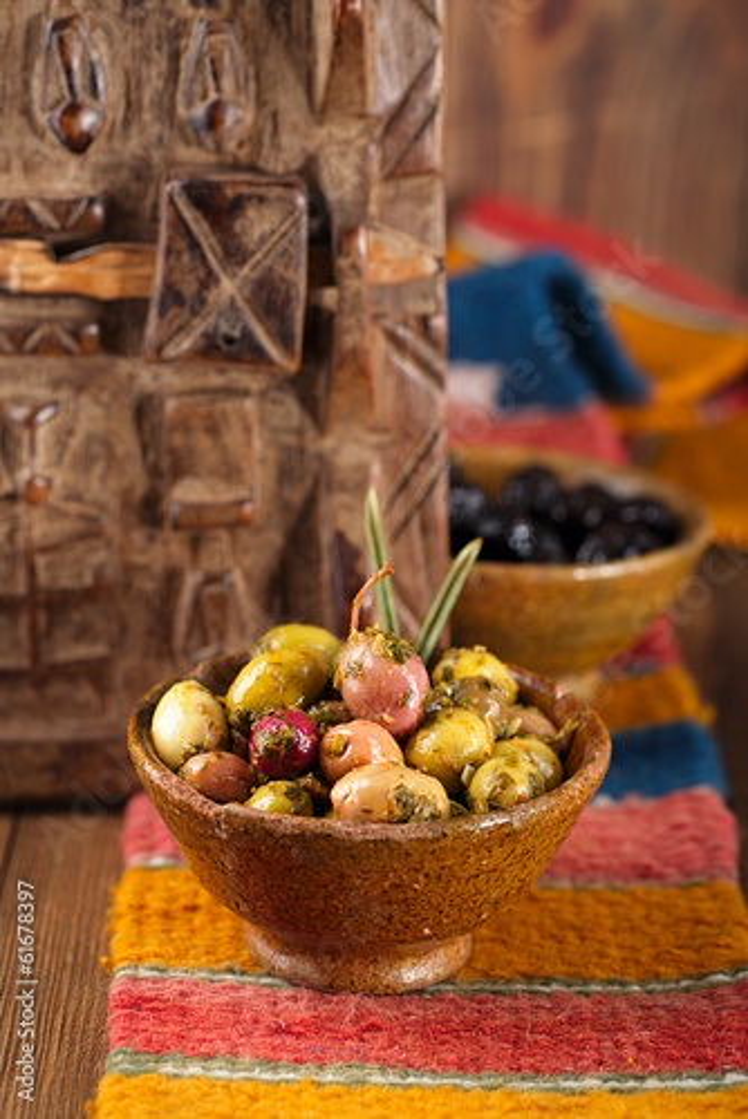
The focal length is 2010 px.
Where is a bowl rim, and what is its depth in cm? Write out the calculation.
Location: (370, 833)
Edges: (142, 779), (603, 775)
Size in pixels = √((603 - 142)² + (779 - 775)²) = 461 px
Actual size ≈ 12.3 cm
Depth = focal length · actual size / size in pixels = 2010 · 12.3 / 461 = 53.6 cm
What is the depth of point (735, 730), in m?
0.75
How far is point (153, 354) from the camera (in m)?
0.62
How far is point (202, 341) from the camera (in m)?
0.62
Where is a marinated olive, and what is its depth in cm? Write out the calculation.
Location: (381, 674)
Edges: (359, 591), (401, 737)
Size in pixels = √((401 - 359)² + (737 - 591)²) = 152 px
Actual size ≈ 4.1 cm
Depth = focal length · actual size / size in pixels = 2010 · 4.1 / 152 = 54.2 cm
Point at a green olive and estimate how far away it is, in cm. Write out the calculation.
Location: (388, 795)
Edges: (332, 793), (446, 797)
Size in pixels = √((446 - 332)² + (797 - 793)²) = 114 px
Actual size ≈ 2.9 cm
Depth = focal length · actual size / size in pixels = 2010 · 2.9 / 114 = 51.1 cm
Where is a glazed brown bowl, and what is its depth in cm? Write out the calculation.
Location: (370, 869)
Edges: (195, 873), (563, 838)
Size in pixels = √((563 - 195)² + (873 - 838)²) = 370 px
Actual size ≈ 9.6 cm
Depth = focal length · actual size / size in pixels = 2010 · 9.6 / 370 = 52.2 cm
